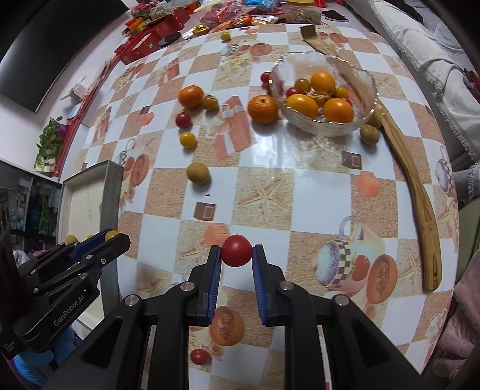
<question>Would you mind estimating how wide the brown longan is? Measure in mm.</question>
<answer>About 24 mm</answer>
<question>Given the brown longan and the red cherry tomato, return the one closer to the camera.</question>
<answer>The red cherry tomato</answer>
